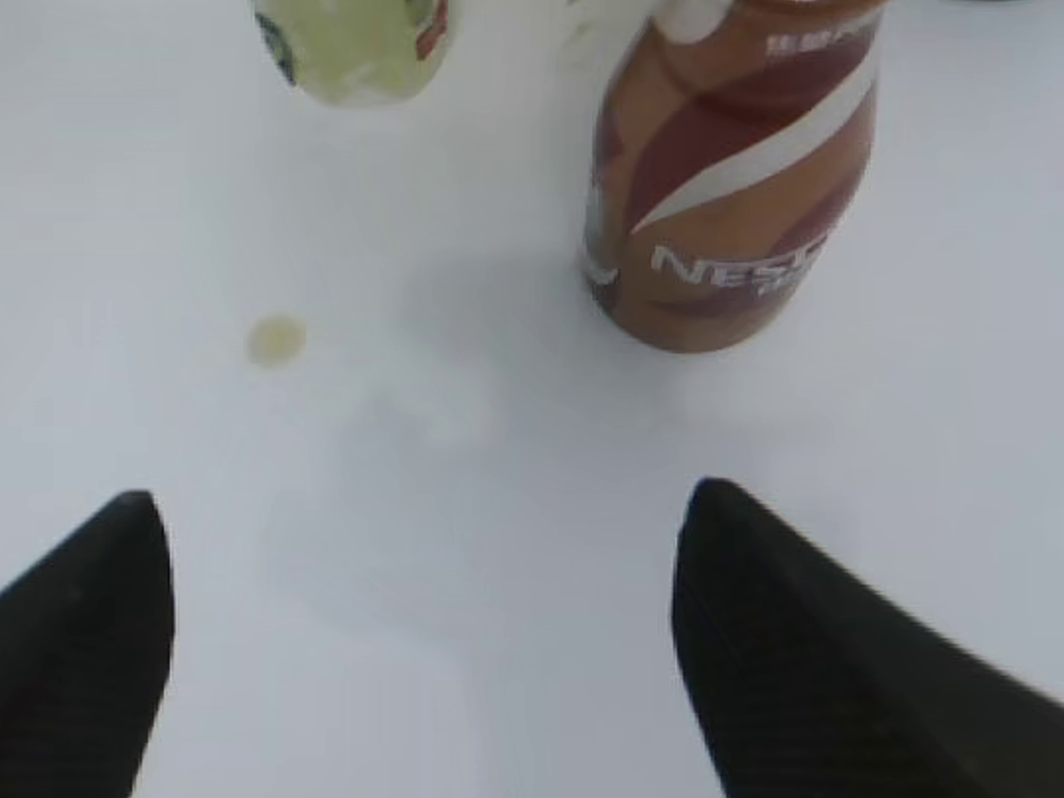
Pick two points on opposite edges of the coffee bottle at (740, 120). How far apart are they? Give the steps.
Real span ~ 5.1 cm
Endpoints: (609, 85), (869, 155)
Span in the image = sqrt((869 - 609)**2 + (155 - 85)**2) = 269 px
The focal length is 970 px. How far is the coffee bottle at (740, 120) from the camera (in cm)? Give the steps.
Distance from the camera = focal length * real span / span in the image = 970 * 5.1 / 269 = 18.4 cm
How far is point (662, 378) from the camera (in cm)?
25.9
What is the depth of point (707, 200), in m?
0.186
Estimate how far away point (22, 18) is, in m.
0.315
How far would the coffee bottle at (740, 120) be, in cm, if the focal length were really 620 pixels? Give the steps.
Distance from the camera = focal length * real span / span in the image = 620 * 5.1 / 269 = 11.8 cm
